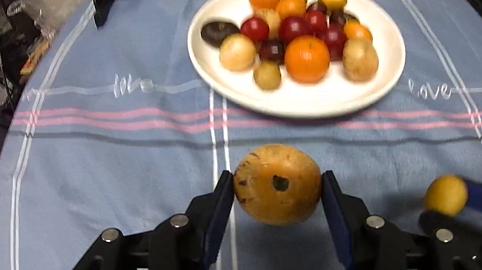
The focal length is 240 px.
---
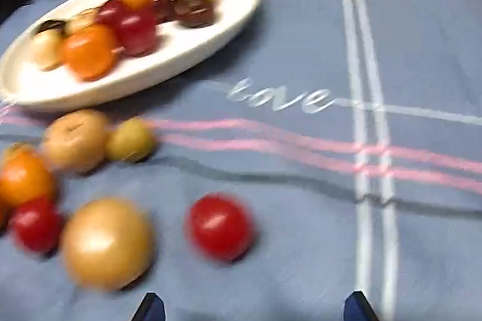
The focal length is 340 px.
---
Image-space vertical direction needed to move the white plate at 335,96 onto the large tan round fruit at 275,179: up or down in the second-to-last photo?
Down.
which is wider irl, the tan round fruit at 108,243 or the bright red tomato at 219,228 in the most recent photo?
The tan round fruit.
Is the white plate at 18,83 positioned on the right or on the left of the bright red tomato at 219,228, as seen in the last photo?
Left.
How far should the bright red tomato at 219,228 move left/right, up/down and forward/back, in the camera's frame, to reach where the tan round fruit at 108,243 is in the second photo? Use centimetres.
5.0 cm to the left, 0.7 cm down, 0.4 cm back.
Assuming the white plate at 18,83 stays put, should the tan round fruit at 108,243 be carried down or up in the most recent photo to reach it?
Up.
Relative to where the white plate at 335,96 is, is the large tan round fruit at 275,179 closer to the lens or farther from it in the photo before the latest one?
Closer.
